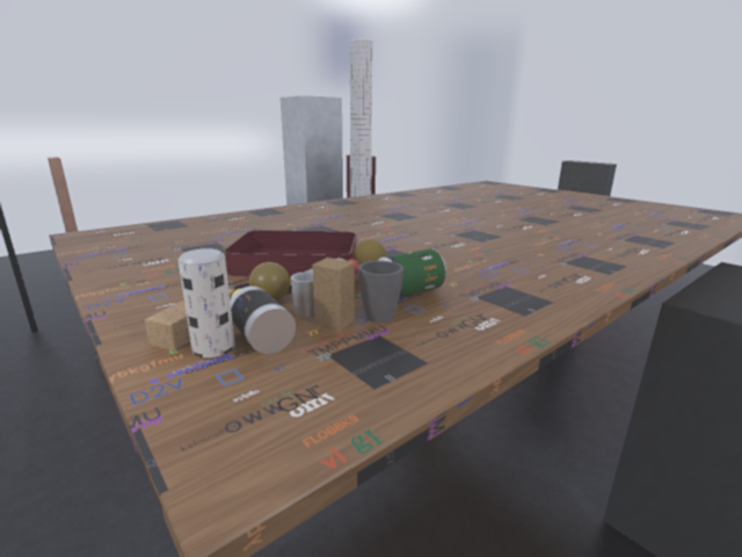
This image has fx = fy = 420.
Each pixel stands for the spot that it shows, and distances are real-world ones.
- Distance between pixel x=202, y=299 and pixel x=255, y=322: 6.8 cm
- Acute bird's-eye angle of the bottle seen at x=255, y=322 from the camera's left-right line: 56°
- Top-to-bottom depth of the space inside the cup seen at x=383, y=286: 7.4 cm
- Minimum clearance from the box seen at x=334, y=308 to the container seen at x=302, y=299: 1.6 cm
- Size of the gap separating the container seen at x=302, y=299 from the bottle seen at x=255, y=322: 4.0 cm
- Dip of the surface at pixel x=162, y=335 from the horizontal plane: 90°
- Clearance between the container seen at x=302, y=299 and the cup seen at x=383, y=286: 6.5 cm
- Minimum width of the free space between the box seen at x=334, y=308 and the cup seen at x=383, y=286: 0.8 cm
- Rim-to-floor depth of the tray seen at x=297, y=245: 4.5 cm
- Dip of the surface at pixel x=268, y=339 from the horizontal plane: 90°
